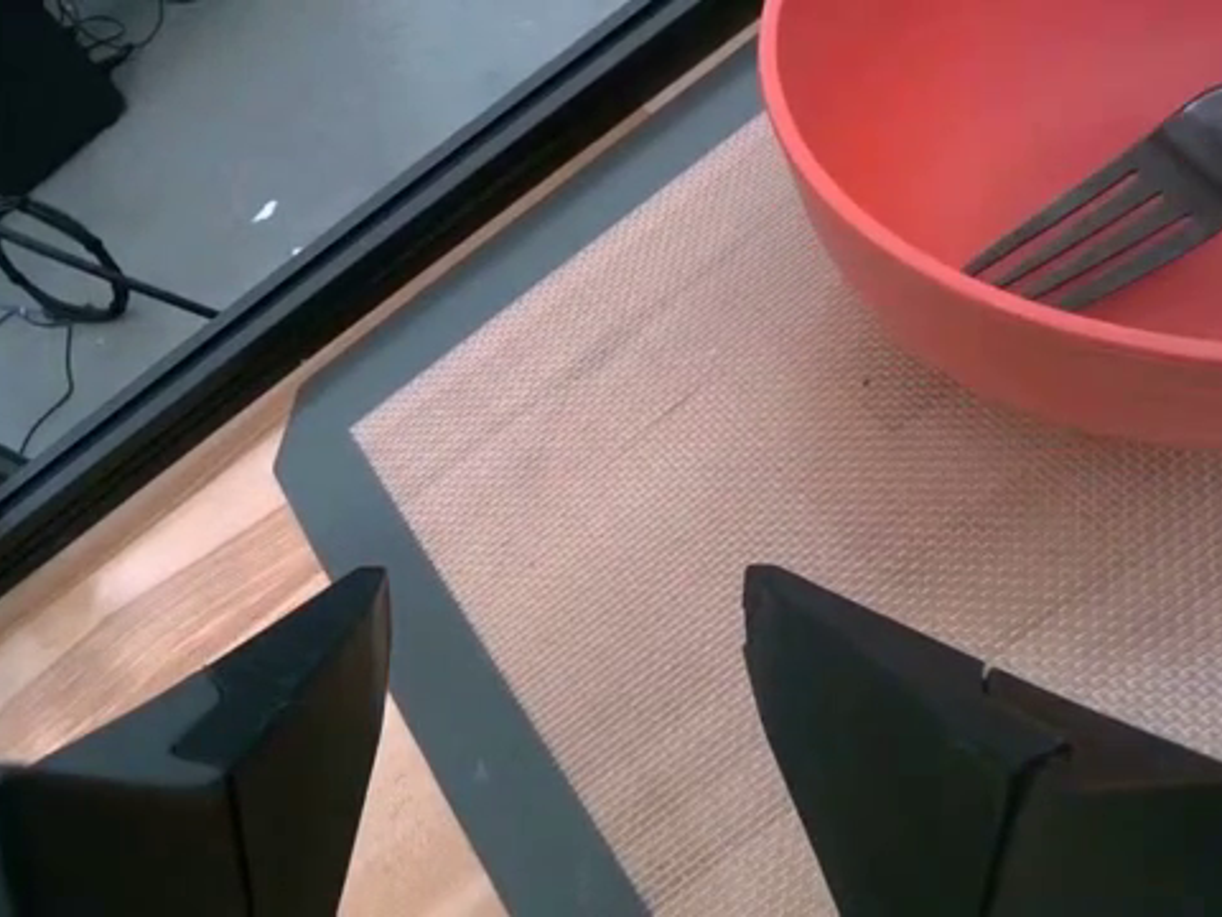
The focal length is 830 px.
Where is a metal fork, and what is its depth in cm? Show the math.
Pixel: (1141, 189)
Edges: (1126, 151), (1195, 249)
Apparent span = sqrt((1195 - 1126)^2 + (249 - 151)^2) = 120 px
Actual span: about 2.4 cm
Distance = focal length * actual span / apparent span = 830 * 2.4 / 120 = 16.6 cm
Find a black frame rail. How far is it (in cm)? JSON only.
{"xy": [444, 179], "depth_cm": 25.0}
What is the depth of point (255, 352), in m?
0.25
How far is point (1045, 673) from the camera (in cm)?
15.7
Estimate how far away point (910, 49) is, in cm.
18.3
